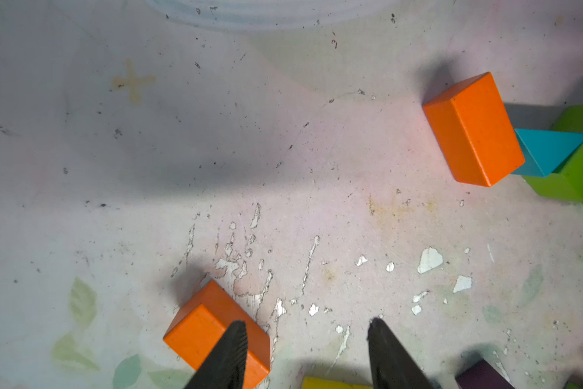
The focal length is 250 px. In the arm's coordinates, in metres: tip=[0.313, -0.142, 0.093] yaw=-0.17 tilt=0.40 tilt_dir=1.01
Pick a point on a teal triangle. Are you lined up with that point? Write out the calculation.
Teal triangle: at (548, 146)
Going straight down, the gripper lands at: (289, 240)
Offset right in the image ≈ 0.164 m
Offset up in the image ≈ 0.060 m
Image right, in the arm's axes = (cos(yaw), sin(yaw)) = (cos(-0.17), sin(-0.17)) = (0.986, -0.169)
Image up, in the arm's axes = (-sin(yaw), cos(yaw)) = (0.169, 0.986)
Move = offset right × image right + offset up × image up = 0.164 × (0.986, -0.169) + 0.060 × (0.169, 0.986) = (0.172, 0.031) m
Goal = tip + move = (0.313, -0.142) + (0.172, 0.031) = (0.485, -0.111) m
Distance to move = √(0.172² + 0.031²) = 0.175 m
Lined up (within 0.02 m)? 0.175 ≥ 0.02, so no
